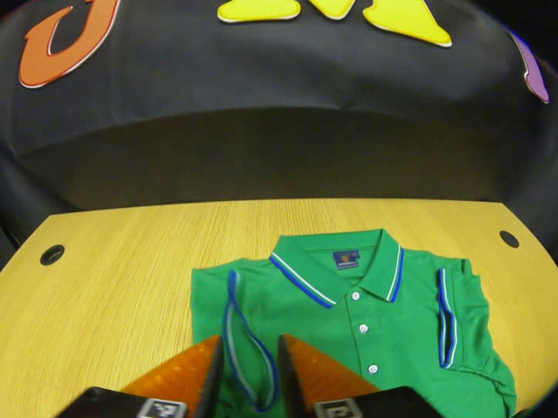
Checking pixel [434, 166] against pixel [265, 77], the one with less depth is pixel [265, 77].
Measured from the camera, pixel [304, 252] is 0.27 m away.
Pixel [370, 222] lies at roughly 0.33 m from the camera.
The distance between the lens and pixel [366, 209] is 0.36 m.
Pixel [339, 157] lies at roughly 0.34 m from the camera.
The z-distance from the camera to pixel [311, 206] is 0.37 m.
